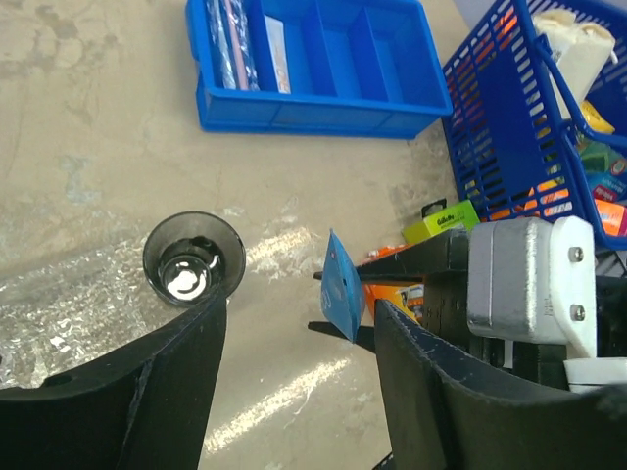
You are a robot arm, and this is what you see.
I need to know which is nearer the camera, the blue basket at x=490, y=117 or the cup at x=192, y=258. -> The cup.
What's the camera's distance to the blue bin at x=313, y=113? Answer in cm. -> 48.1 cm.
How far from the surface at x=277, y=68 is the cup at x=192, y=258? Answer in cm. -> 27.7 cm.
From where this photo was taken, how far away is the surface at x=270, y=369? Answer in cm. -> 42.8 cm.
The surface at x=165, y=78 closer than 20 cm to the lens? True or false? -> False.
What's the distance to the surface at x=185, y=325 from the camera position? Answer in cm. -> 10.4 cm.
Of the surface at x=487, y=271 and the surface at x=277, y=68, which is a longer way from the camera? -> The surface at x=277, y=68.
